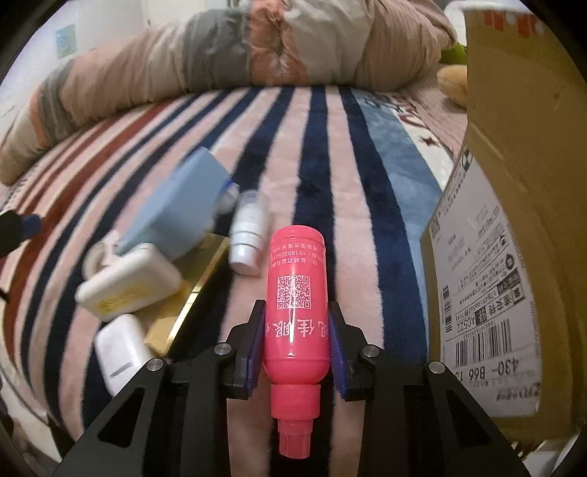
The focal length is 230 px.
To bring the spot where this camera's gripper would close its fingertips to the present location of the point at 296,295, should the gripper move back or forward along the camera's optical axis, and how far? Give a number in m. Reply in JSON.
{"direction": "back", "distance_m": 0.027}

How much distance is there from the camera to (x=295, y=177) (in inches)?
8.16

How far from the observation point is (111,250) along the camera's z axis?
13.5 centimetres

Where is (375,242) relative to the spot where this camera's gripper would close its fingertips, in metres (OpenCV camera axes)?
(0.062, -0.043, 0.036)

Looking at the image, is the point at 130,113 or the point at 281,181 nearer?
the point at 281,181

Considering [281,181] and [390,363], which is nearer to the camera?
[390,363]

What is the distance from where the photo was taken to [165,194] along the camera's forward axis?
113mm

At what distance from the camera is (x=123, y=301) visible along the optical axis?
110 millimetres

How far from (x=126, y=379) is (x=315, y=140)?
29.2 cm

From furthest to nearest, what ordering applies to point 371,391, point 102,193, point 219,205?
point 102,193, point 219,205, point 371,391

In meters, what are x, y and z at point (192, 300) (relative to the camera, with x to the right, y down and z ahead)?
(-0.059, 0.029, 0.121)

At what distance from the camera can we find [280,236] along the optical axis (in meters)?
0.12

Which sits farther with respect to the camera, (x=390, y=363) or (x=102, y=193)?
(x=102, y=193)

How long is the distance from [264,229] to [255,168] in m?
0.09

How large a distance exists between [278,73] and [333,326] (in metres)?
0.51

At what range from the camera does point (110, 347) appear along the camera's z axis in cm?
9.5

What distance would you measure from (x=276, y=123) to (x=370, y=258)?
0.778 ft

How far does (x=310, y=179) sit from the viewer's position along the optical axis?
8.08 inches

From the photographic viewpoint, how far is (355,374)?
0.07 meters

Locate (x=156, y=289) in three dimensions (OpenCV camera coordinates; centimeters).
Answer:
(-7.8, 2.3, 11.2)

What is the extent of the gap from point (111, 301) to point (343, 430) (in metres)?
0.16

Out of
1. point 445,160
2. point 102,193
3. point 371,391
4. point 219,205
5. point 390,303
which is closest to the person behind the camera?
point 371,391

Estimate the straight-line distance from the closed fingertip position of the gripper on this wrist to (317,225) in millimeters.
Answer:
73

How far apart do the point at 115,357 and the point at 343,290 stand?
0.500 ft

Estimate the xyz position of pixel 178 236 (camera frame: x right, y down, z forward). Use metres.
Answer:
(-0.060, -0.008, 0.108)

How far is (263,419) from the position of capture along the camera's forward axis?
95mm

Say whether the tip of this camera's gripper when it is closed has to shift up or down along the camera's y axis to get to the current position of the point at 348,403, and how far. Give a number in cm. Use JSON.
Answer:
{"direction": "down", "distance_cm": 4.8}
